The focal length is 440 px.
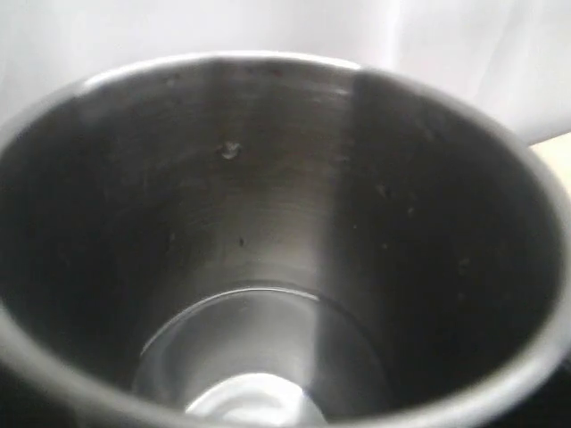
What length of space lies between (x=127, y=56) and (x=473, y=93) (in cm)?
23.5

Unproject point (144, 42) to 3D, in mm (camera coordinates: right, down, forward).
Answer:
(-58, -63, 184)

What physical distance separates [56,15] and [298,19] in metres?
0.105

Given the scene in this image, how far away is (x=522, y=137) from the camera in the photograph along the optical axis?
381 mm

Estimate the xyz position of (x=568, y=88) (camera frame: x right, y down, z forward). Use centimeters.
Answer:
(24.3, -9.0, 37.8)

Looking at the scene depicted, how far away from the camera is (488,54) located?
0.297 m

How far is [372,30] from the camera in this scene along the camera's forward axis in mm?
238

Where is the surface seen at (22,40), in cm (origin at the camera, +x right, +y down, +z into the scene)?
(-9.5, -5.6, 16.2)

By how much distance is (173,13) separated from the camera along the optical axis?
0.605 ft

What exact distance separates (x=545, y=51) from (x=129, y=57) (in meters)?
0.303

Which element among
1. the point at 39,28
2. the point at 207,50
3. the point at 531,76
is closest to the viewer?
the point at 39,28

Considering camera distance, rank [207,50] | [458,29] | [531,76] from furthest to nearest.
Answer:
[531,76], [458,29], [207,50]

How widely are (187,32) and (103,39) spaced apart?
0.115 ft

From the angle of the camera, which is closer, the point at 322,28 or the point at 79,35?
the point at 79,35

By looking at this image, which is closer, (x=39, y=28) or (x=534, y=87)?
(x=39, y=28)

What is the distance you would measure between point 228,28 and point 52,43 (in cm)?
7.2

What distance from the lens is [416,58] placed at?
265mm

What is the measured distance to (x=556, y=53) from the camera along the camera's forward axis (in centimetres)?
34.0

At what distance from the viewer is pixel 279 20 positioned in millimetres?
209

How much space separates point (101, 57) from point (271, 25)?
78 mm

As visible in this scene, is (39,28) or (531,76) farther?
(531,76)

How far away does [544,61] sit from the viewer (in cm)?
33.7

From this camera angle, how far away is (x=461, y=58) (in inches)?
11.23
